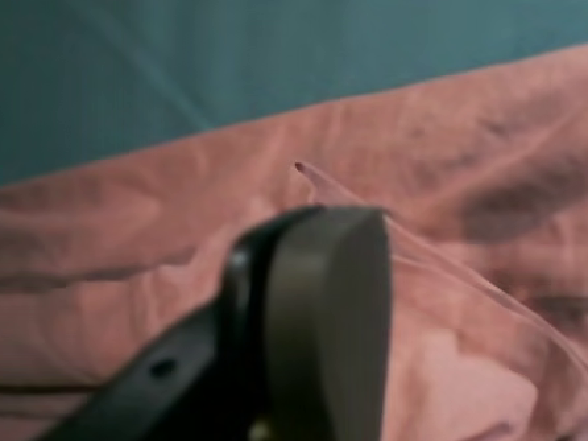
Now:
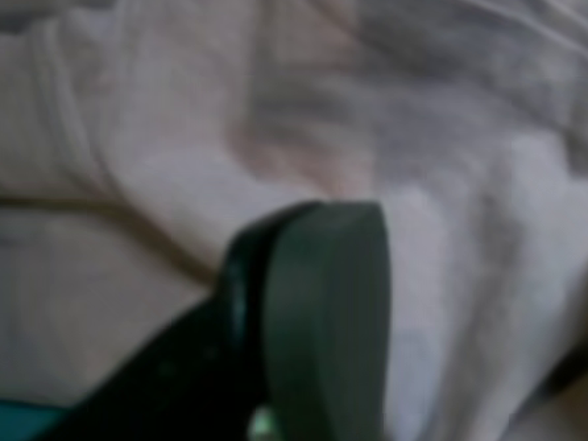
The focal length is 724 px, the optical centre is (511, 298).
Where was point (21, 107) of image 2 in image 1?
[121, 325]
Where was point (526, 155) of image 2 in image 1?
[434, 344]
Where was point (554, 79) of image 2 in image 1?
[451, 301]
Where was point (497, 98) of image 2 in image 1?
[418, 312]
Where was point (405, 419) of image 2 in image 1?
out of view
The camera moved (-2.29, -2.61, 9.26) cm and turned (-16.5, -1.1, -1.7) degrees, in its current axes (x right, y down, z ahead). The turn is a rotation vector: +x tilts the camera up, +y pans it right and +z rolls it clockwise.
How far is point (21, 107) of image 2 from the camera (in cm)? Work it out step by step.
Match in image 1: (121, 325)
Lens distortion: small
Without the rotation = (121, 325) rotated by (16.5, 1.1, 1.7) degrees = (129, 102)
Disparity in x = 129 - 21 = 108 px
Pixels from centre = 129 - 511 = -382 px
Depth = (focal length · move right - pixels from centre · move ahead) / disparity = (724 · (-2.29) - (-382) · 9.26) / 108 = (-1657.96 - (-3537.32)) / 108 = 1879.36 / 108 = 17.4 cm
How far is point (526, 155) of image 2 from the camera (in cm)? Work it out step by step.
Match in image 1: (434, 344)
Lens distortion: small
Without the rotation = (434, 344) rotated by (16.5, 1.1, 1.7) degrees = (448, 131)
Disparity in x = 448 - 526 = -78 px
Pixels from centre = 448 - 511 = -63 px
Depth = (focal length · move right - pixels from centre · move ahead) / disparity = (724 · (-2.29) - (-63) · 9.26) / (-78) = (-1657.96 - (-583.38)) / (-78) = -1074.58 / (-78) = 13.8 cm
